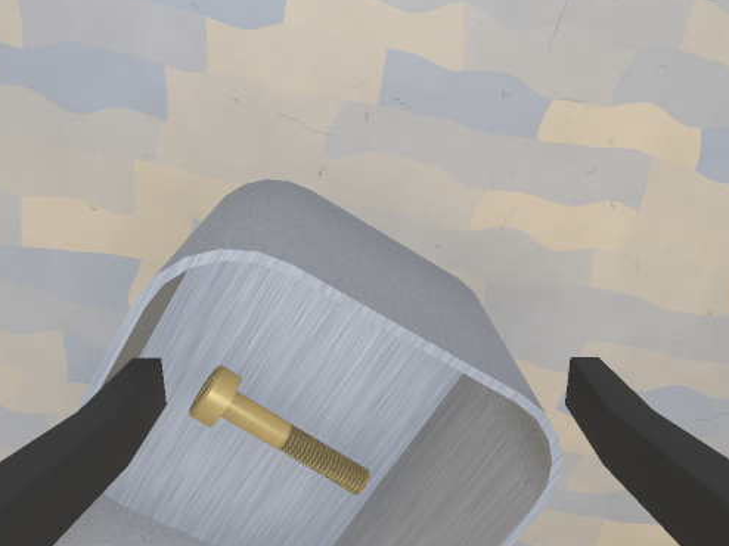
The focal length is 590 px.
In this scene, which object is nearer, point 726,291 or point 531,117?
point 531,117

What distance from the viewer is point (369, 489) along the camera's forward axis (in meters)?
0.27

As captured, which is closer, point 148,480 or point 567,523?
point 148,480

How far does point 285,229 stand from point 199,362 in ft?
0.34

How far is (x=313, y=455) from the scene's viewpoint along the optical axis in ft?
0.79

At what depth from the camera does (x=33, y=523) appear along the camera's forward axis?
0.10 meters

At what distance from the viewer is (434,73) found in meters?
0.21

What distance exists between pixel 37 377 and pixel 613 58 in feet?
0.84

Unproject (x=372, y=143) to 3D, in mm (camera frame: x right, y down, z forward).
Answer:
(3, -48, 218)

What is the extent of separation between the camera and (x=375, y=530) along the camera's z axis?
0.802ft

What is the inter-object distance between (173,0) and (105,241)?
0.298 feet

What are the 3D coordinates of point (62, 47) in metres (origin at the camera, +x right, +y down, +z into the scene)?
(-0.104, -0.077, 0.203)

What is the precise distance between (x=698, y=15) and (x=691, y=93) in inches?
1.04

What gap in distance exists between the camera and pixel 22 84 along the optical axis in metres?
0.21

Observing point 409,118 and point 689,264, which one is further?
point 689,264

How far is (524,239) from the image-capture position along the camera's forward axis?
0.762 feet

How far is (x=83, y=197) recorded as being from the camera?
0.723ft
